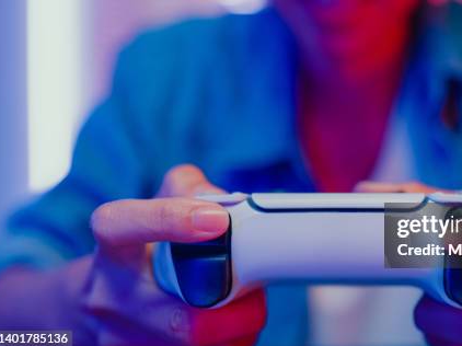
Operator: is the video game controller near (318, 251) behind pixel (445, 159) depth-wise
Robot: No.
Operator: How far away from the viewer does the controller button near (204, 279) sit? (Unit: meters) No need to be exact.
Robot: Approximately 0.39m.
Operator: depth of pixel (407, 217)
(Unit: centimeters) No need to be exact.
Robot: Roughly 42cm.
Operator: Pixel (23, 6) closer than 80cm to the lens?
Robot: Yes.
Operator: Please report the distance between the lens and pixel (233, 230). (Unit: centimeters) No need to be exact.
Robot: Approximately 40cm.
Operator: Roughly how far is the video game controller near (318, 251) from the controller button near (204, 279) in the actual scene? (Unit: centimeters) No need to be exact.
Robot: I get 5cm.
